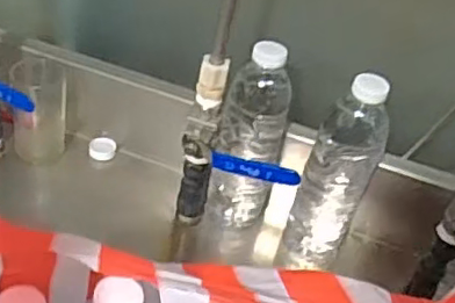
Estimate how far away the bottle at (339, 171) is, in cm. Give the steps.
Endpoints: (377, 74), (302, 268)
True size ≈ 20.8 cm
Size in the image = sqrt((377 - 302)^2 + (268 - 74)^2) = 208 px
Focal length ≈ 690 px
Distance = focal length * true size / size in the image = 690 * 20.8 / 208 = 69.0 cm
